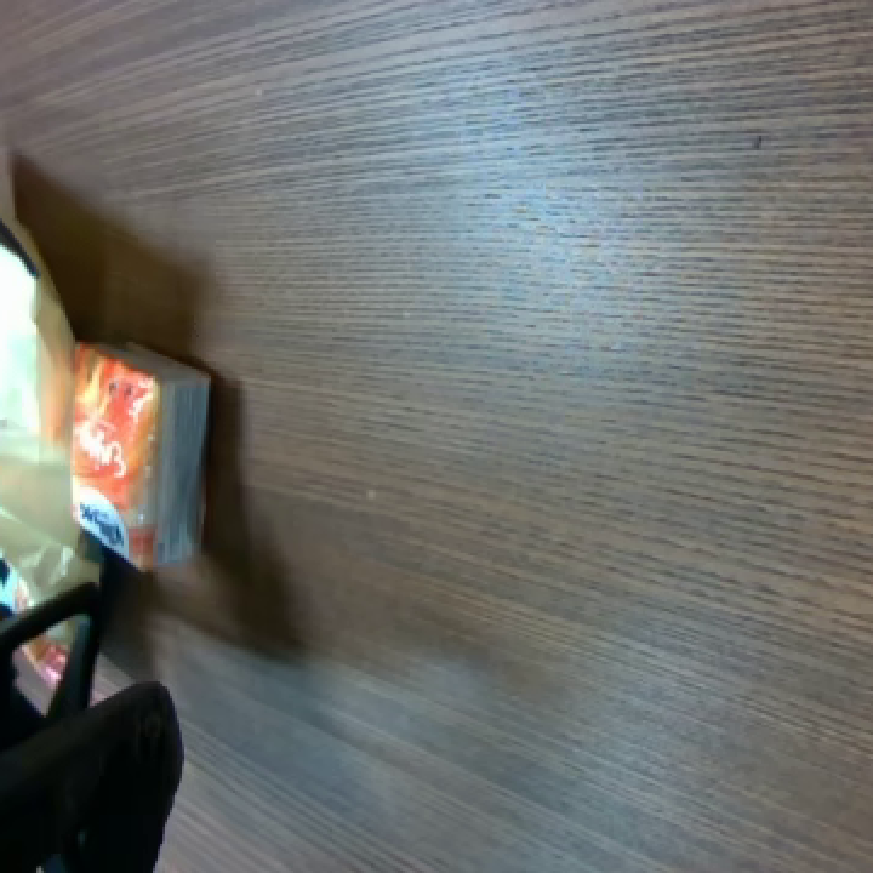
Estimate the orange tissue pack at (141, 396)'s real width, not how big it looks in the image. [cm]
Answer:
4.6
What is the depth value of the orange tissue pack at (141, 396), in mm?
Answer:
268
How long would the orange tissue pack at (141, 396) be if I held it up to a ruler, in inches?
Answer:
3.0
